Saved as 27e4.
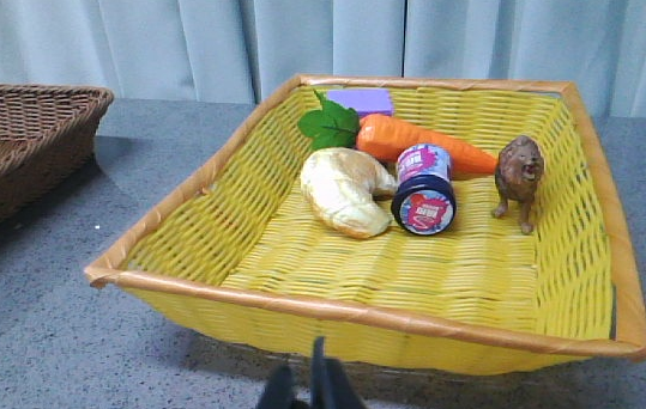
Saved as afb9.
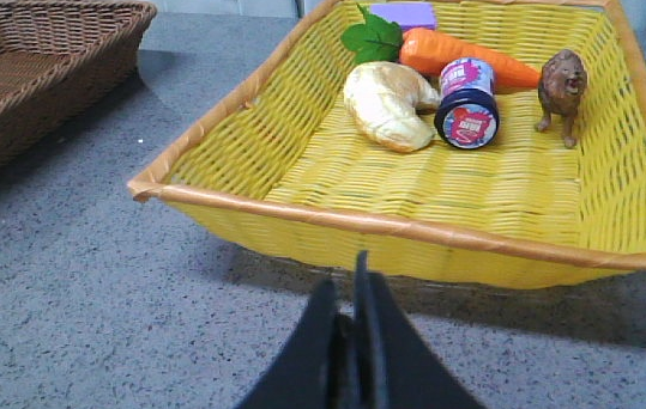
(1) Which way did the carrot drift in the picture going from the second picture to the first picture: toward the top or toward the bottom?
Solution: toward the bottom
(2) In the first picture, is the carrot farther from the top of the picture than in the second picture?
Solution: yes
